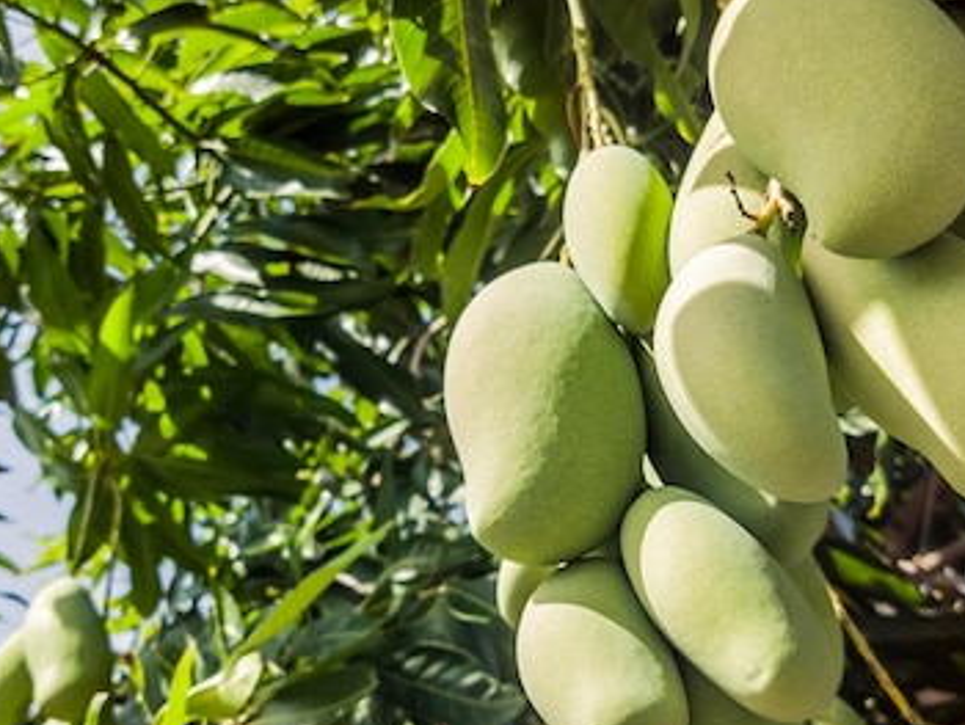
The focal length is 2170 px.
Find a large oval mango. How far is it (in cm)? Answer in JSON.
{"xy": [541, 417], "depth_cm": 82.8}
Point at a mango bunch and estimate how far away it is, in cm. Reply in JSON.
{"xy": [784, 329], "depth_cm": 76.7}
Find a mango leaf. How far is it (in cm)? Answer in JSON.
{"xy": [450, 9], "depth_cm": 110.3}
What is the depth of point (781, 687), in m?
0.762
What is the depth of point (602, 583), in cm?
82.7
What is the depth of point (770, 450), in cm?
75.5
